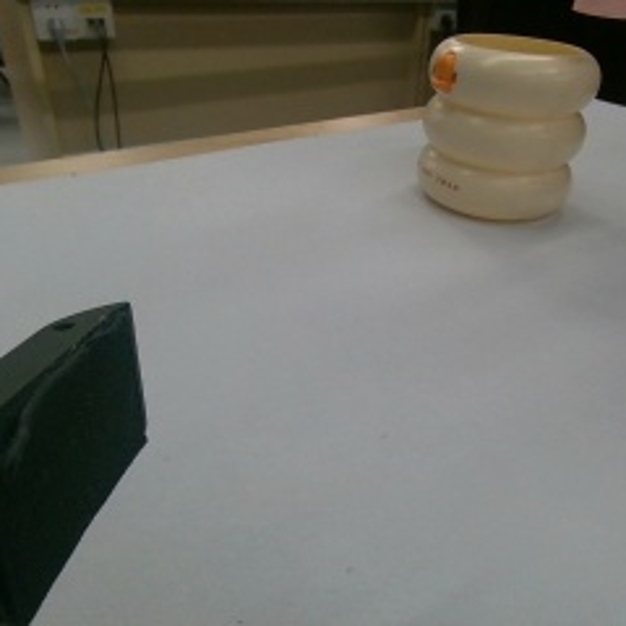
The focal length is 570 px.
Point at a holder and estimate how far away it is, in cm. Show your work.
Pixel: (509, 126)
Edge pixels: (423, 117), (584, 137)
Size in the image = sqrt((584 - 423)^2 + (137 - 117)^2) = 162 px
Real size: about 9.8 cm
Distance from the camera = focal length * real size / size in the image = 570 * 9.8 / 162 = 34.5 cm
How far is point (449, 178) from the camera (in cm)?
35.6
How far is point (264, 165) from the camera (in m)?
0.427
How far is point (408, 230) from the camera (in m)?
0.346
